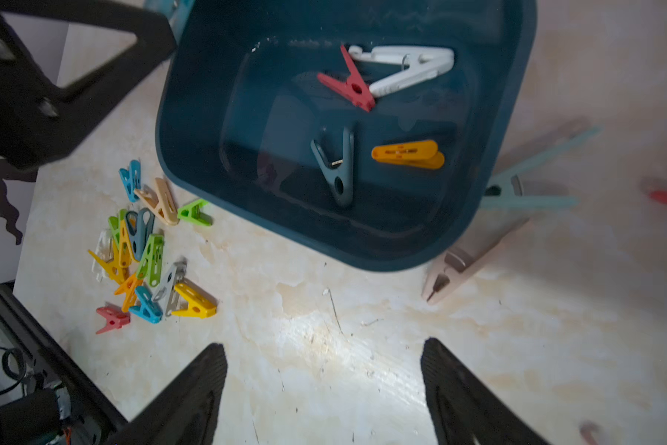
**Is 'go left' good advice for getting the gripper to the orange clothespin at x=420, y=153, judging by the camera view?
[A] no
[B] yes**
A

**Asked to hand over the right-hand one of the two as seen in the picture, which would you give, the blue pin at x=148, y=311 or the white clothespin at x=430, y=61?
[A] the white clothespin
[B] the blue pin**
A

**Relative to the white clothespin at x=430, y=61, is a leftward gripper move in the camera view a move toward or away from it?
[A] away from
[B] toward**
A

**If x runs from the photo's left edge rightward, is the blue pin at x=148, y=311's x minus the orange clothespin at x=420, y=153's x negative?
[A] no
[B] yes**
B

**Reading the photo as a north-up map, which of the orange clothespin at x=420, y=153 or the white clothespin at x=430, y=61 would you reach first when walking in from its southern edge?
[A] the white clothespin
[B] the orange clothespin**
B

**A rangefinder aimed at the red clothespin at x=353, y=90 accidentally measured the blue pin at x=148, y=311 instead. Is the resulting reading for the red clothespin at x=353, y=90 too high or too low?
[A] too low
[B] too high**
B

